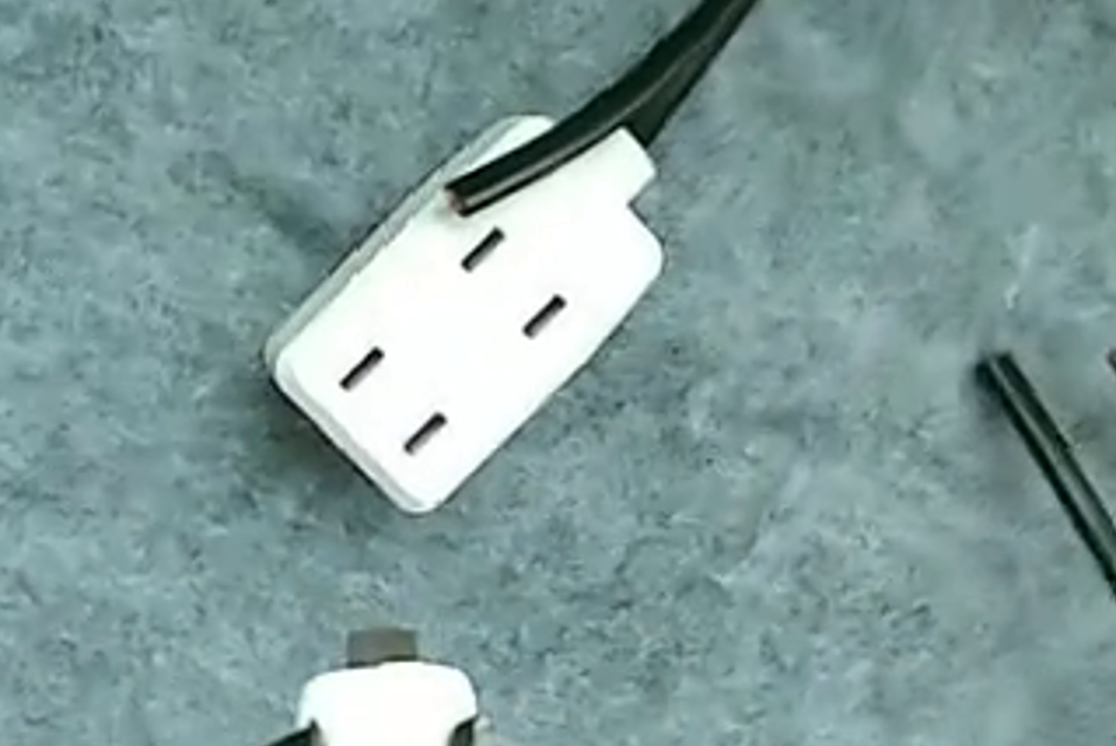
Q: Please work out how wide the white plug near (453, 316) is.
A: 3.2cm
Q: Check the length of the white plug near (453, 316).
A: 5.7cm
